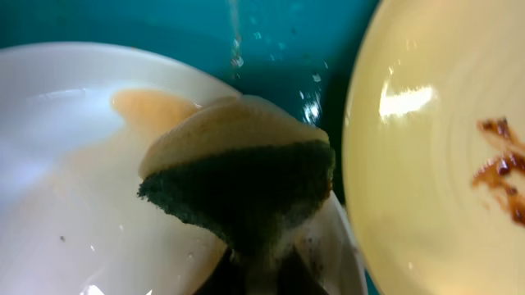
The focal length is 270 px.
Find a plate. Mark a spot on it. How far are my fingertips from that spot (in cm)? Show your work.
Where the fingertips would meet: pixel (259, 244), depth ≈ 9.5 cm
Plate: pixel (438, 81), depth ≈ 10.1 cm
Ahead = object depth − fingertip depth = 10.1 − 9.5 = 0.6 cm
Right of the fingertips ≈ 6.8 cm
Down from the fingertips ≈ -6.0 cm
Straight-line distance = √(ahead² + right² + down²) = √(0.6² + 6.8² + (-6.0)²) = 9.1 cm
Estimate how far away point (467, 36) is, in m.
0.099
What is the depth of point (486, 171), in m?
0.104
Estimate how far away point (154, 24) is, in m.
0.102
